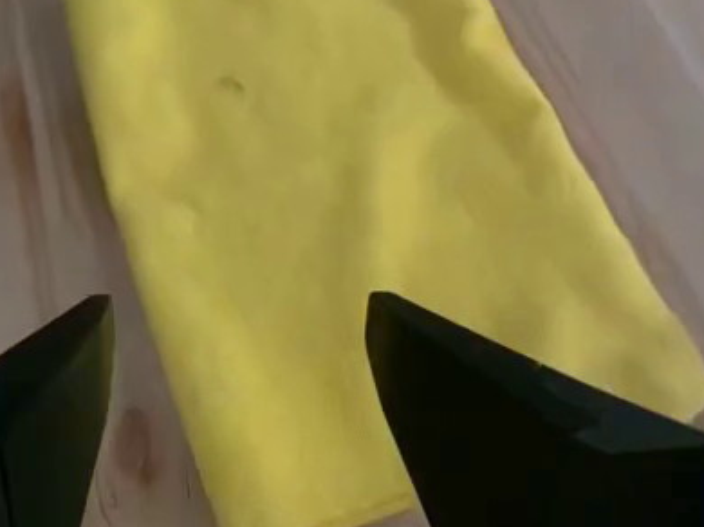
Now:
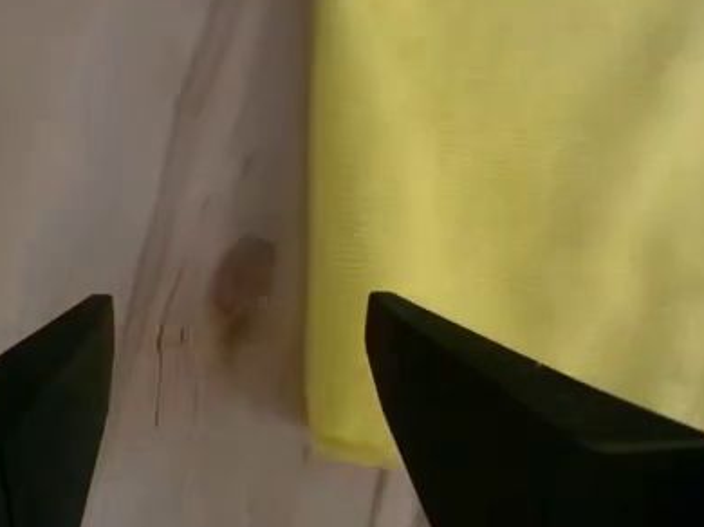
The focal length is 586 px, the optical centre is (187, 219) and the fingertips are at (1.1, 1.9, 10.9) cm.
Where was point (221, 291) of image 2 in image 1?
[121, 453]
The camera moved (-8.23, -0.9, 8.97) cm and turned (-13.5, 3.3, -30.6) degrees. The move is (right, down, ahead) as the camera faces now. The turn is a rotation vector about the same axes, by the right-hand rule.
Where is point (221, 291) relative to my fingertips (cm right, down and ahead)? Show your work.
In image 1: (121, 453)
Lens distortion: small
With the camera's turn undone = (121, 453) rotated by (13.5, -3.3, 30.6) degrees = (22, 241)
Shift in x = 22 − 221 = -199 px
Pixels from centre = 22 − 187 = -165 px
Depth = (focal length × move right − pixels from centre × move ahead) / shift = (586 × (-8.23) − (-165) × 8.97) / (-199) = (-4822.78 − (-1480.05)) / (-199) = -3342.73 / (-199) = 16.8 cm
Right of the camera = (x − centre x) × depth / focal length = (221 − 187) × 16.8 / 586 = 1.0 cm
Down from the camera = (y − centre y) × depth / focal length = (291 − 219) × 16.8 / 586 = 2.1 cm
From the fingertips = (right, down, depth) − fingertips = (1.0, 2.1, 16.8) − (1.1, 1.9, 10.9) = (-0.1, 0.2, 5.9) cm
Between the fingers? no
